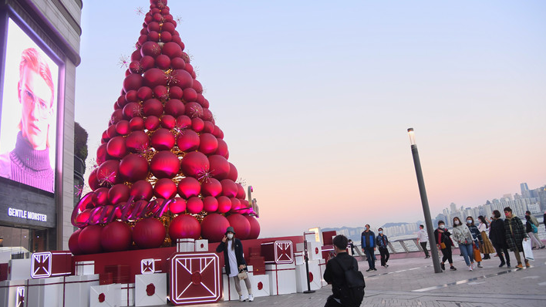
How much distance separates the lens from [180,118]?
1344 cm

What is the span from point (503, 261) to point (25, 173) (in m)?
26.5

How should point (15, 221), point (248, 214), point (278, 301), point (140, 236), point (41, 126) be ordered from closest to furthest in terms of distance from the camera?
1. point (278, 301)
2. point (140, 236)
3. point (248, 214)
4. point (15, 221)
5. point (41, 126)

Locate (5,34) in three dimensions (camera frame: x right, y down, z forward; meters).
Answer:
(-16.11, -7.18, 23.58)

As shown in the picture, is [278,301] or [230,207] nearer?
[278,301]

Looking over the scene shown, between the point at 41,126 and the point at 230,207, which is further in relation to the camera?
the point at 41,126

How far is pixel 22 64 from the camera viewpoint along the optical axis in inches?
1000

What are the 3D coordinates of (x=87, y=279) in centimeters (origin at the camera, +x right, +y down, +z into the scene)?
(-479, 326, 1015)

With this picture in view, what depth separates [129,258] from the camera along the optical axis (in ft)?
36.7

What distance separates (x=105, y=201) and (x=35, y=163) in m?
17.6

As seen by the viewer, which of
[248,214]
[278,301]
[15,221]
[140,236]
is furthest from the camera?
[15,221]

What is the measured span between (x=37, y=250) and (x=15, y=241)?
337 cm

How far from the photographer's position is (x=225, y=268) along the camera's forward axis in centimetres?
990

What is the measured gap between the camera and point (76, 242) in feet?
40.0

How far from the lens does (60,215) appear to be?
29.3 m

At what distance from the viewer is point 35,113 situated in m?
26.8

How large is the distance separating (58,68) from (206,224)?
2660cm

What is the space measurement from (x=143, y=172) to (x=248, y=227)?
12.5 ft

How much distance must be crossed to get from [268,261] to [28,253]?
21346 millimetres

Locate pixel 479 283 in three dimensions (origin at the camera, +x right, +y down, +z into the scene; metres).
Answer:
(4.79, 3.01, 9.08)

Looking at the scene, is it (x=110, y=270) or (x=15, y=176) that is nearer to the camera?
(x=110, y=270)

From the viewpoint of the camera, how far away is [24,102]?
2516 cm

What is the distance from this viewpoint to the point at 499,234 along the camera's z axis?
11.7 meters
